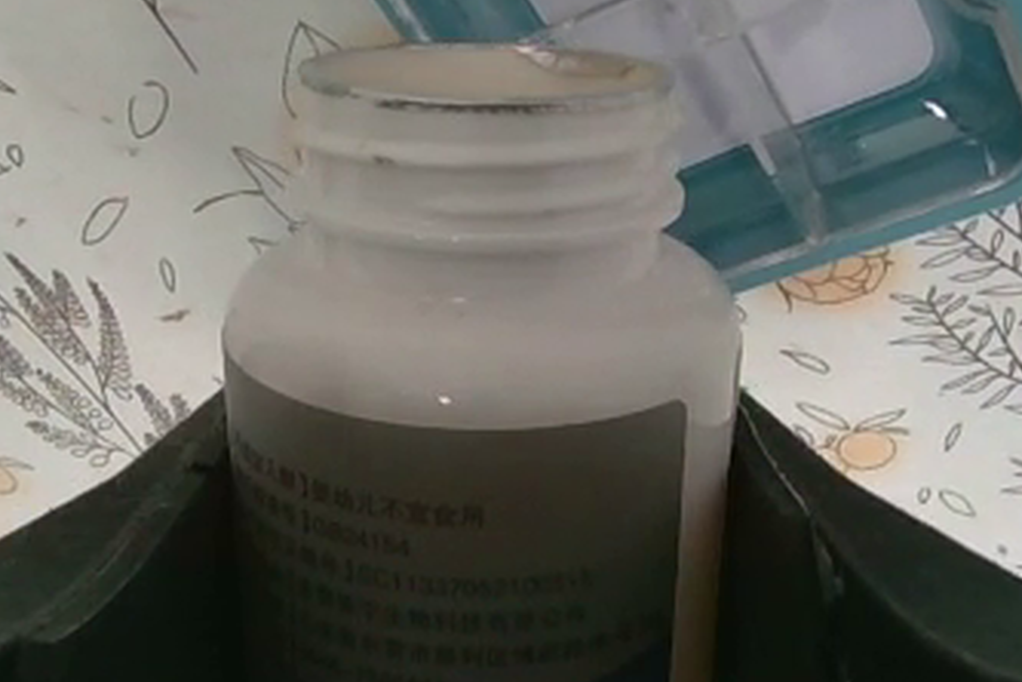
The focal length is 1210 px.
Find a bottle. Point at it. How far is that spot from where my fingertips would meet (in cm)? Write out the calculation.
Where the fingertips would meet: pixel (487, 402), depth ≈ 14.9 cm
Bottle: pixel (480, 364), depth ≈ 9.8 cm
Forward = object depth − fingertip depth = 9.8 − 14.9 = -5.1 cm
Right of the fingertips ≈ 0.0 cm
Down from the fingertips ≈ -1.0 cm
Distance = √(forward² + right² + down²) = √((-5.1)² + 0.0² + (-1.0)²) = 5.2 cm
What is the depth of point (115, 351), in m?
0.21
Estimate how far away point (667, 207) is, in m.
0.11
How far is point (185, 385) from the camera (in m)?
0.21
